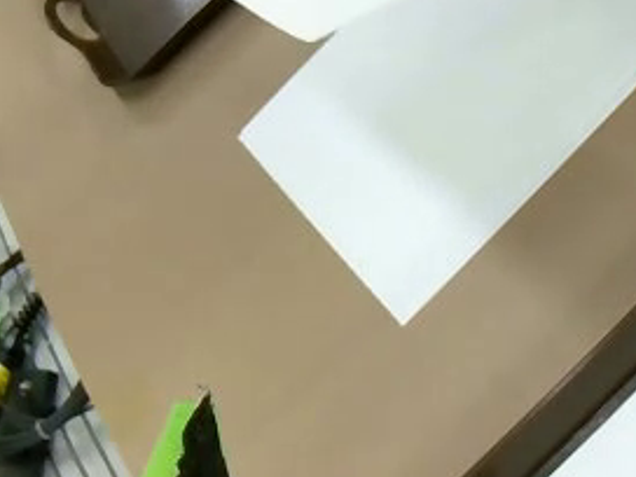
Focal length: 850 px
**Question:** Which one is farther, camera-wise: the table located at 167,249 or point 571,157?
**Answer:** The farther one is the table located at 167,249.

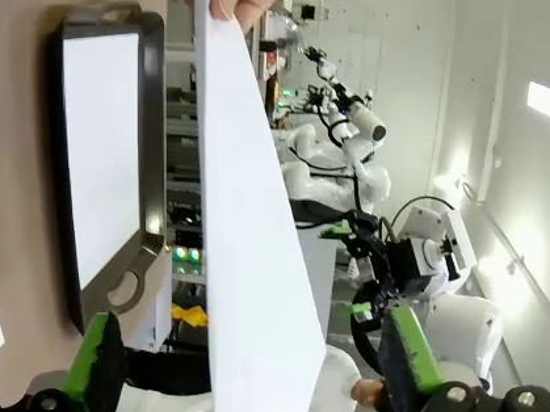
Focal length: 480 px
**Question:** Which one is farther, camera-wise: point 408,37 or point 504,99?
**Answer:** The farther one is point 408,37.

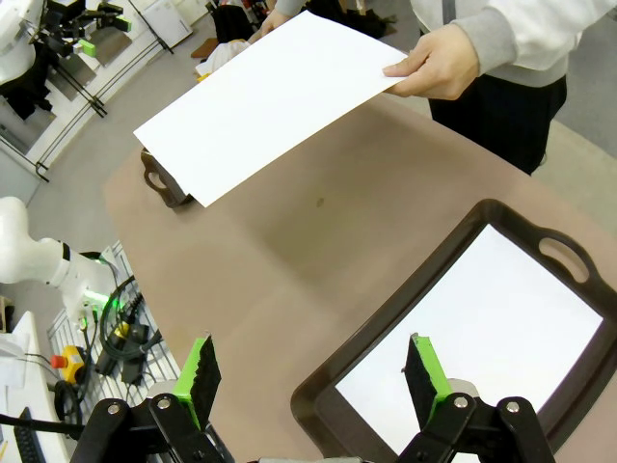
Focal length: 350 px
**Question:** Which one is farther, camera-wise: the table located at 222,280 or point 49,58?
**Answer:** The farther one is point 49,58.

